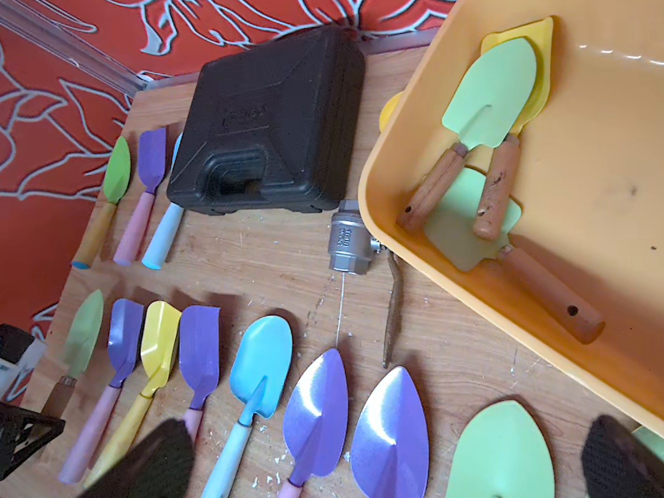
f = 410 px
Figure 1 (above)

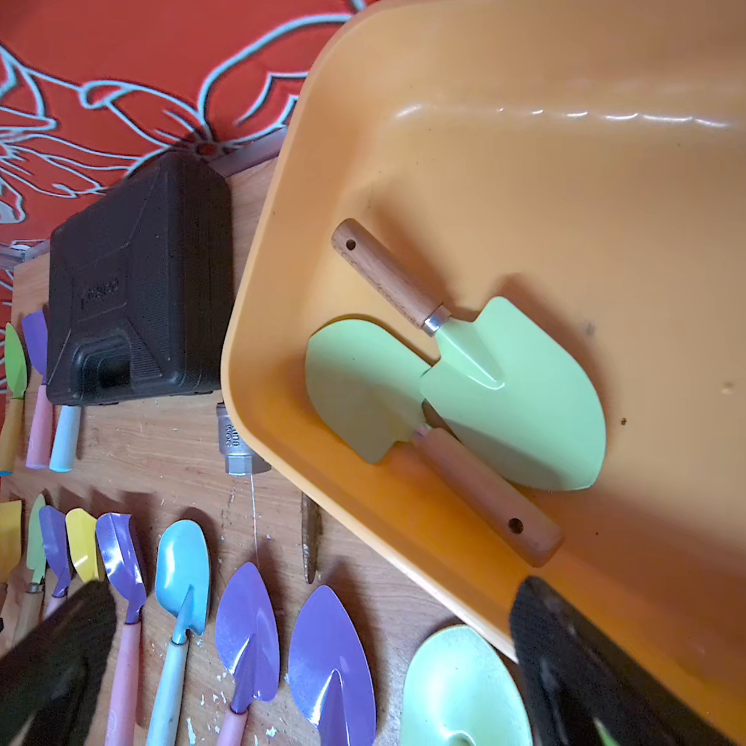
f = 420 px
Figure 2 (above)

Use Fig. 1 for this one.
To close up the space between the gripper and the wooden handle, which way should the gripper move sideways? right
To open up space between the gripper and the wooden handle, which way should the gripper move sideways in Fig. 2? left
